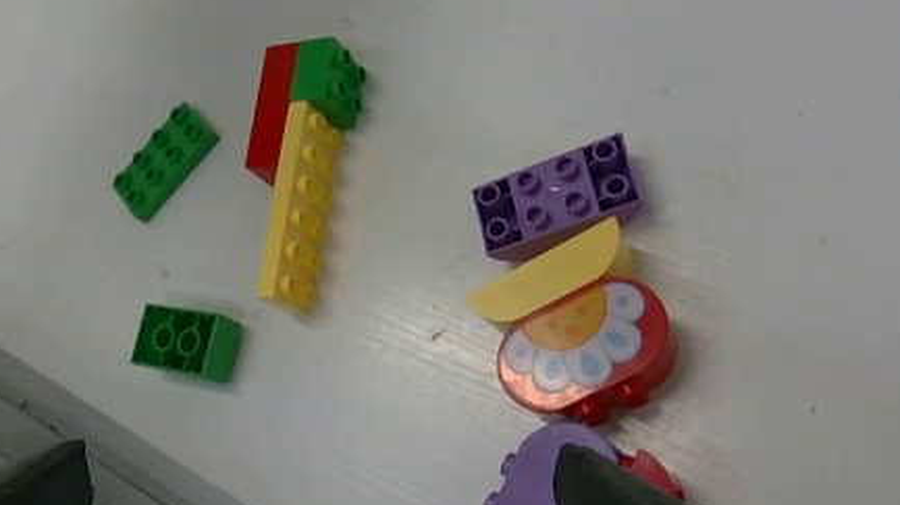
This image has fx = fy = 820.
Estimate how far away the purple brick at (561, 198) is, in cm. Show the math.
Actual size ~ 6.2 cm
Edges: (481, 228), (634, 173)
Apparent size = sqrt((634 - 481)**2 + (228 - 173)**2) = 163 px
Depth = focal length * actual size / apparent size = 820 * 6.2 / 163 = 31.2 cm
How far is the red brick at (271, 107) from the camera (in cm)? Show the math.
Actual size ~ 6.6 cm
Edges: (258, 176), (283, 45)
Apparent size = sqrt((283 - 258)**2 + (176 - 45)**2) = 133 px
Depth = focal length * actual size / apparent size = 820 * 6.6 / 133 = 40.7 cm
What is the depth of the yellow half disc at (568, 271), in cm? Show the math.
Actual size ~ 6.0 cm
Edges: (480, 316), (627, 242)
Apparent size = sqrt((627 - 480)**2 + (316 - 242)**2) = 165 px
Depth = focal length * actual size / apparent size = 820 * 6.0 / 165 = 29.8 cm
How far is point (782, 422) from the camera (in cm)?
28.5
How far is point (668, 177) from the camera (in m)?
0.323
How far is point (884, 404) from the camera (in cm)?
27.2
